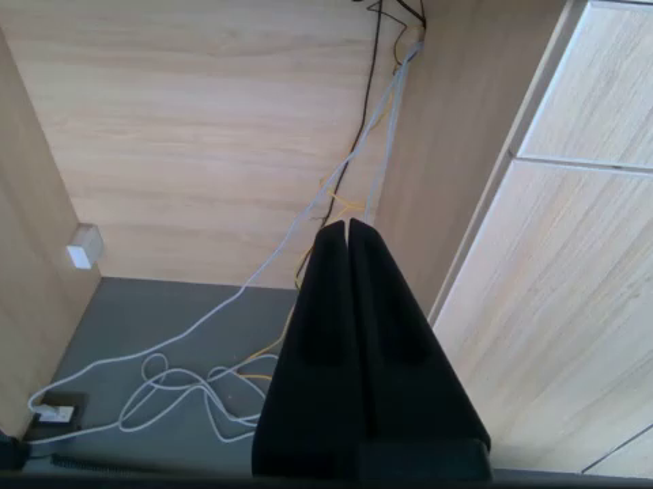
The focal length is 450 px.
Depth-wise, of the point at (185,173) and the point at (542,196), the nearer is the point at (542,196).
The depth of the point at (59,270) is 106 centimetres.
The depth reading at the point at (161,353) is 114 centimetres.
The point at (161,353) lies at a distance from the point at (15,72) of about 70 centimetres.
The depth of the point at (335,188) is 102 centimetres.
